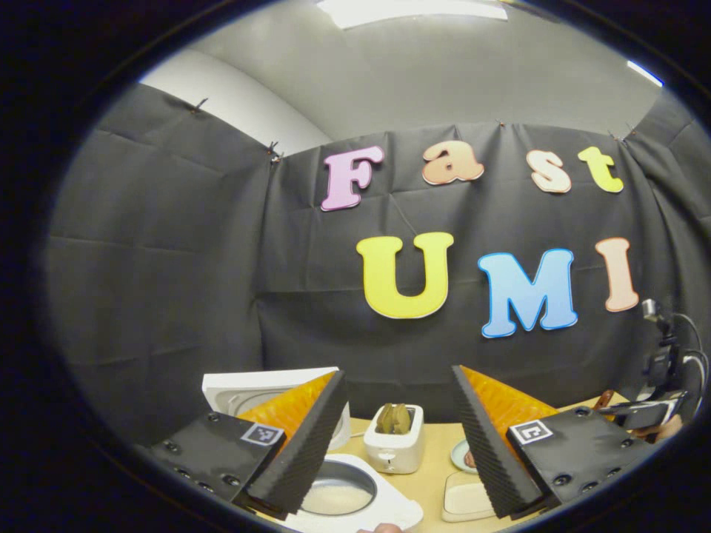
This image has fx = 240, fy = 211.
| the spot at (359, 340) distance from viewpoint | 85.6 cm. |
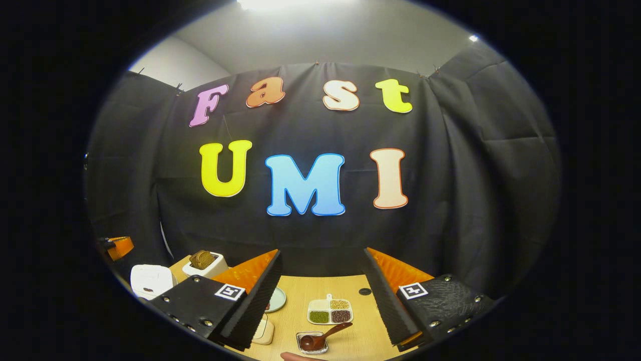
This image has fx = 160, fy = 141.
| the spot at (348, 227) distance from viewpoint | 64.3 cm. |
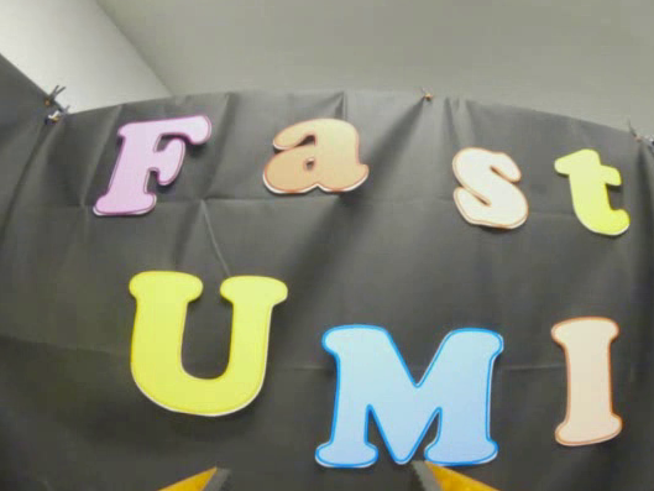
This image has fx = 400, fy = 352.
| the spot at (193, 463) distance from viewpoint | 65.9 cm. |
